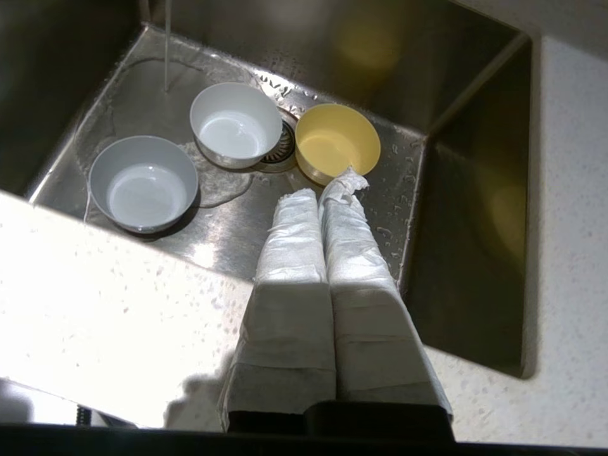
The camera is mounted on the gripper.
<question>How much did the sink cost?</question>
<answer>Can't tell from the photo.</answer>
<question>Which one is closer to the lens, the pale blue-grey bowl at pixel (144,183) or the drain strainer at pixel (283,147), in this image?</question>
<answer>The pale blue-grey bowl</answer>
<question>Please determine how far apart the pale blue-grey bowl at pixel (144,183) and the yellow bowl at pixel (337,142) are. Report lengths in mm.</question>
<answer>Roughly 273 mm</answer>
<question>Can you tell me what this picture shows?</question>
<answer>A gripper with two white-wrapped fingers reaches over a metal sink holding a few bowls, set in a speckled pale countertop.</answer>
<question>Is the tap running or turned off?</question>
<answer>It looks to be running.</answer>
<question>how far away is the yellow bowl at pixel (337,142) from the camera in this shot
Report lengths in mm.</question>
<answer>Roughly 589 mm</answer>
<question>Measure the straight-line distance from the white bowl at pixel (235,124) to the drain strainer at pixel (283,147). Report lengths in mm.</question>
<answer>Roughly 75 mm</answer>
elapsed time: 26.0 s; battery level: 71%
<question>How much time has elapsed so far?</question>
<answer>The elapsed time is 26.0 seconds.</answer>
